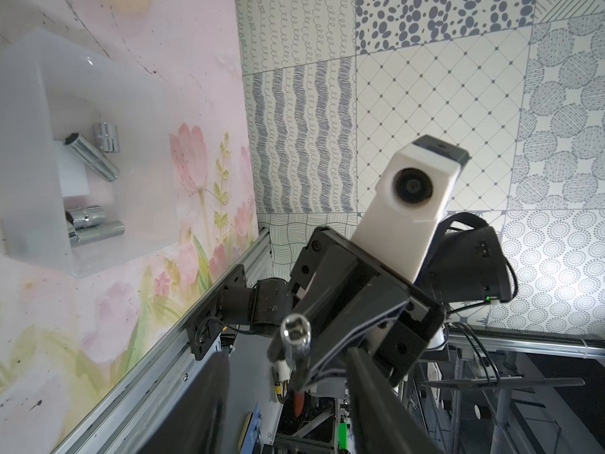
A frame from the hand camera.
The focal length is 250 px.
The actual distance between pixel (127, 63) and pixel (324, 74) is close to 45.9 cm.
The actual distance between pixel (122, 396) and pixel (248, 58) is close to 69.4 cm.
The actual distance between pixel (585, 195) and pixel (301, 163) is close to 63.4 cm.
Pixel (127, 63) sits 27.6 cm from the camera.
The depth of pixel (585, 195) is 58.9 cm.
